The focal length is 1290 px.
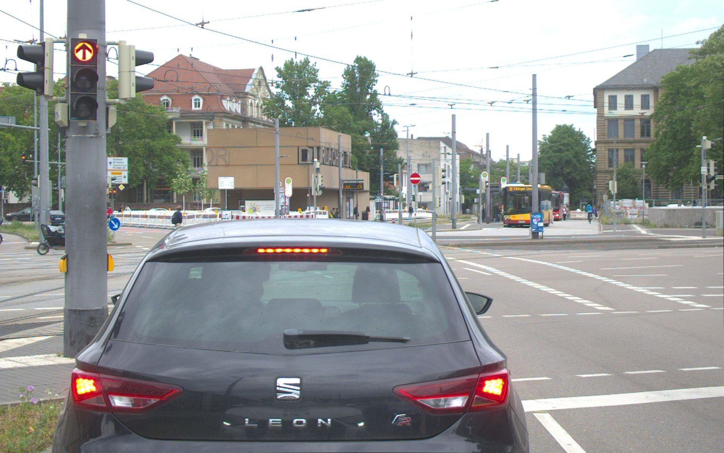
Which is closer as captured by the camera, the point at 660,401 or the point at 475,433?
the point at 475,433

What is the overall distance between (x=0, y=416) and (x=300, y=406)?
532cm

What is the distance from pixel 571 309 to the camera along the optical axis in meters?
20.5

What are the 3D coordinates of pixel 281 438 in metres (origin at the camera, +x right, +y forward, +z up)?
(-0.25, 4.20, -0.70)

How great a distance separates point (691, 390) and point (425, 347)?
24.6 feet

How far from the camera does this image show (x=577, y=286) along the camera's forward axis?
25847 millimetres

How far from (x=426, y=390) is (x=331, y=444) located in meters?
0.36

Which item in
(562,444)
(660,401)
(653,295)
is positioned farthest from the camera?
(653,295)

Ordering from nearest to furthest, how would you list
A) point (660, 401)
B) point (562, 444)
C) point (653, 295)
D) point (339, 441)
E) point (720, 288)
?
point (339, 441)
point (562, 444)
point (660, 401)
point (653, 295)
point (720, 288)

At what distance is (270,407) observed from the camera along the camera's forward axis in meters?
4.17

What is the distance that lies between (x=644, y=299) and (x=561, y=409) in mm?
13371

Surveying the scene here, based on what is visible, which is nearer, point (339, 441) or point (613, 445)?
point (339, 441)

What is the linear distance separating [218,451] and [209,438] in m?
0.07

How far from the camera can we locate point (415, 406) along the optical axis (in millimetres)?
4304

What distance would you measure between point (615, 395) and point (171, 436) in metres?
7.30

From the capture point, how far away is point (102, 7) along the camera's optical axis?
1290 centimetres

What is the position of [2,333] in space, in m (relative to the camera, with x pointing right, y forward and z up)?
(-4.48, 16.20, -1.39)

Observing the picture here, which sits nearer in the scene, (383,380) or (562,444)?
(383,380)

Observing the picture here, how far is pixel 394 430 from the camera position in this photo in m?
4.26

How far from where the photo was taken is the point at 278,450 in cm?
421

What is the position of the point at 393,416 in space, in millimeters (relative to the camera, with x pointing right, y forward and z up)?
(111, 4198, -626)

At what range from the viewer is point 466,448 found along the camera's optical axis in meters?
4.32

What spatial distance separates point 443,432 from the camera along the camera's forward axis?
13.8 ft
